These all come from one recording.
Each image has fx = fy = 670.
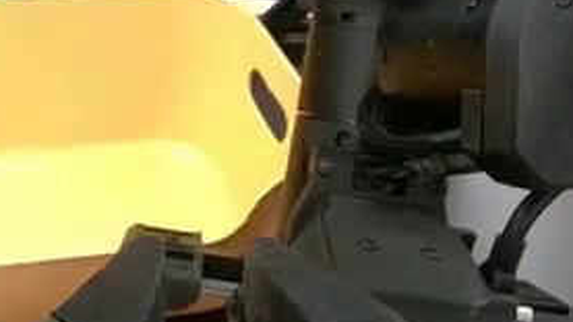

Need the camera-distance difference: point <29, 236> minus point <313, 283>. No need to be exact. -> 33 cm
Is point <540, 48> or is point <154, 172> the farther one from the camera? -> Point <154, 172>
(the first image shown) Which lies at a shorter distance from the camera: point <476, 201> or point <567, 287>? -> Point <567, 287>
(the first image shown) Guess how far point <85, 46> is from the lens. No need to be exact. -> 47 cm
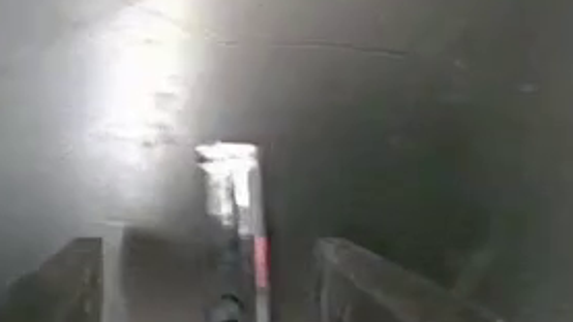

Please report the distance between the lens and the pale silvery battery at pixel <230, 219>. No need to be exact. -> 12 cm
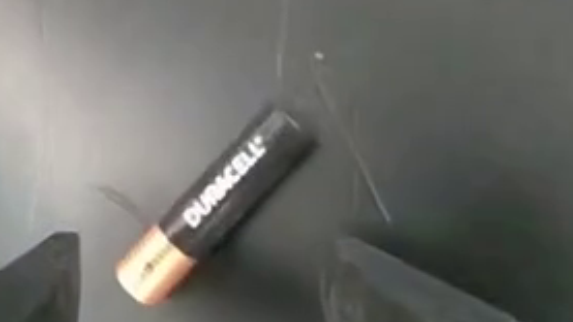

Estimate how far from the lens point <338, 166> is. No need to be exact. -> 15 cm
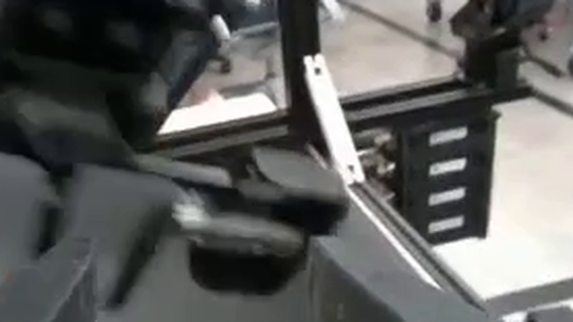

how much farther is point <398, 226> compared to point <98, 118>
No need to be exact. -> 52 cm
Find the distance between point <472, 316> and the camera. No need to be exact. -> 8 cm
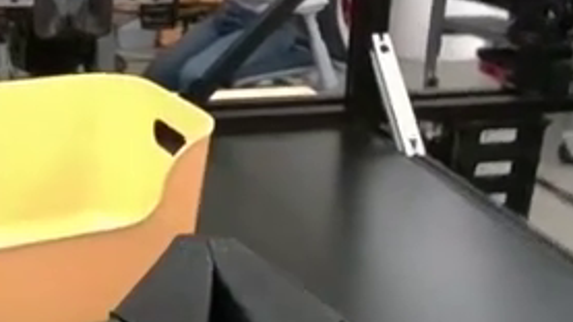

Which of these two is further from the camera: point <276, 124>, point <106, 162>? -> Point <276, 124>
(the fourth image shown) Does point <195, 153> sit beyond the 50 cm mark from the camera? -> Yes
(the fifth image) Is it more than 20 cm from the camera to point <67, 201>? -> Yes
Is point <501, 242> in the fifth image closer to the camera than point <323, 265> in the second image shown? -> No
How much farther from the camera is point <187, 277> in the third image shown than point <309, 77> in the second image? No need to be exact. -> 2 cm
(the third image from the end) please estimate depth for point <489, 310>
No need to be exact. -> 8 cm
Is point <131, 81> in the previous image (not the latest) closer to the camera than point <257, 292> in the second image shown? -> No
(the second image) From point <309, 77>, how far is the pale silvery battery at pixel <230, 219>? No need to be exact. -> 3 cm
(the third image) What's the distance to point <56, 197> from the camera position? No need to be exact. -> 15 cm
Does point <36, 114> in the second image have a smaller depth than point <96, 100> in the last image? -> Yes
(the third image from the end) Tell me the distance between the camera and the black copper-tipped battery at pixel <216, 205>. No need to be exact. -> 13 cm
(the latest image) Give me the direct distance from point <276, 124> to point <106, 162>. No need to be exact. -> 29 cm
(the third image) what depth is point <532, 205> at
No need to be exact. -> 14 cm
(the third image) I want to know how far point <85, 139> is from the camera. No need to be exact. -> 15 cm
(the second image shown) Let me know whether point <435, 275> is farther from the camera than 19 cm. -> No
